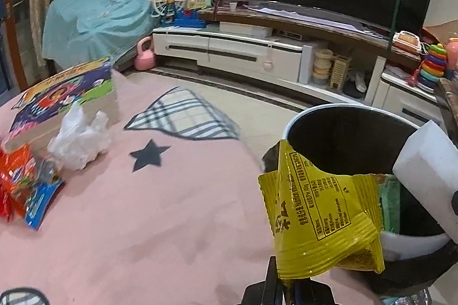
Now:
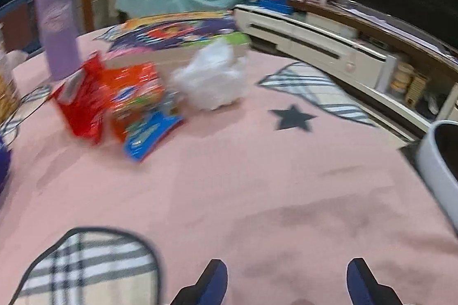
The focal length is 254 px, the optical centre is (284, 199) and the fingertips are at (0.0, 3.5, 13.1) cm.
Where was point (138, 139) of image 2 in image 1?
[33, 211]
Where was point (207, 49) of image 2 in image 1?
[67, 115]
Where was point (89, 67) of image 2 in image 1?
out of view
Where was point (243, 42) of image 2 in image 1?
[109, 90]
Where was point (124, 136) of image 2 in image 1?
[24, 210]
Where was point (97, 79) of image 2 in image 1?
out of view
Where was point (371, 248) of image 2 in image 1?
[207, 270]
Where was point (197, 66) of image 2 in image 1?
[62, 134]
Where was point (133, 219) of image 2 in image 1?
[33, 278]
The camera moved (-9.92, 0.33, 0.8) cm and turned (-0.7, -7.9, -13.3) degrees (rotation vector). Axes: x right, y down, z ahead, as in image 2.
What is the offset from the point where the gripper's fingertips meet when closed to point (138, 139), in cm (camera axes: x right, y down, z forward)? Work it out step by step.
Match in image 1: (33, 211)
Lens distortion: too large to triangulate
Estimated depth: about 18.0 cm
Right of the camera: about -11.9 cm
Down from the camera: about -4.9 cm
From the fingertips = (right, down, depth) - fingertips = (-11.9, -4.9, 18.0) - (0.0, 3.5, 13.1) = (-11.9, -8.4, 4.9) cm
If I closed now, would that point be between the fingertips? no
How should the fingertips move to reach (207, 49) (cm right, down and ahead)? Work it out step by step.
Match in image 1: (67, 115)
Lens distortion: too large to triangulate
Estimated depth: about 19.4 cm
Right of the camera: about -7.0 cm
Down from the camera: about -13.7 cm
From the fingertips = (right, down, depth) - fingertips = (-7.0, -13.7, 19.4) - (0.0, 3.5, 13.1) = (-7.0, -17.2, 6.3) cm
If I closed now, would that point be between the fingertips? no
